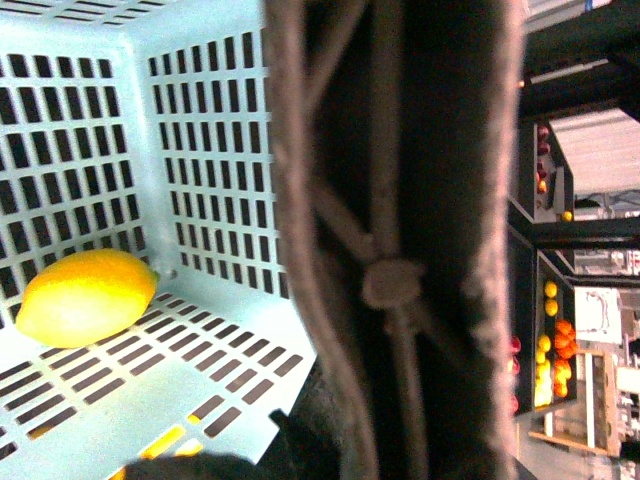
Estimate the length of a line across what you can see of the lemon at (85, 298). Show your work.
True size ≈ 6.0 cm
Opposite edges: (65, 257), (105, 337)
Size in pixels = √((105 − 65)² + (337 − 257)²) = 89 px
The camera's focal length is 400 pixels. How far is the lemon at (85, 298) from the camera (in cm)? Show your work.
Distance = focal length × true size ÷ size in pixels = 400 × 6.0 ÷ 89 = 27.0 cm
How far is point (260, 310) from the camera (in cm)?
29.8
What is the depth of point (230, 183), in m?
0.287
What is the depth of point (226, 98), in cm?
26.4
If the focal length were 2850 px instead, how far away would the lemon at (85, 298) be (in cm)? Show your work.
Distance = focal length × true size ÷ size in pixels = 2850 × 6.0 ÷ 89 = 192.1 cm
